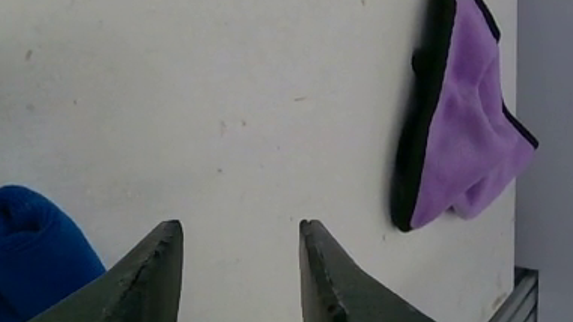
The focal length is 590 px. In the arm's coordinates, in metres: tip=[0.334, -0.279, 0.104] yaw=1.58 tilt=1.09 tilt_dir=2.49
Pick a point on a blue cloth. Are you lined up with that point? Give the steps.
Blue cloth: at (9, 256)
Where the gripper would land if lowered straight down: (45, 186)
Gap right in the picture ≈ -0.026 m
Gap up in the picture ≈ -0.016 m
Picture right, in the arm's axes = (cos(yaw), sin(yaw)) = (cos(1.58), sin(1.58)) = (-0.009, 1.000)
Picture up, in the arm's axes = (-sin(yaw), cos(yaw)) = (-1.000, -0.009)
Move = gap right × picture right + gap up × picture up = -0.026 × (-0.009, 1.000) + (-0.016) × (-1.000, -0.009) = (0.016, -0.026) m
New position = tip + move = (0.334, -0.279) + (0.016, -0.026) = (0.350, -0.305) m
Distance to move = √(0.016² + (-0.026)²) = 0.031 m
Lined up (within 0.02 m)? 0.031 ≥ 0.02, so no
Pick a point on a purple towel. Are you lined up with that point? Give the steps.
Purple towel: at (463, 146)
Where the gripper would land if lowered straight down: (45, 186)
Gap right in the picture ≈ 0.296 m
Gap up in the picture ≈ -0.005 m, ignoring height (the point only appears above the landing spot because of the viewpoint)
Picture right, in the arm's axes = (cos(yaw), sin(yaw)) = (cos(1.58), sin(1.58)) = (-0.009, 1.000)
Picture up, in the arm's axes = (-sin(yaw), cos(yaw)) = (-1.000, -0.009)
Move = gap right × picture right + gap up × picture up = 0.296 × (-0.009, 1.000) + (-0.005) × (-1.000, -0.009) = (0.002, 0.296) m
New position = tip + move = (0.334, -0.279) + (0.002, 0.296) = (0.336, 0.017) m
Distance to move = √(0.002² + 0.296²) = 0.296 m
Lined up (within 0.02 m)? 0.296 ≥ 0.02, so no
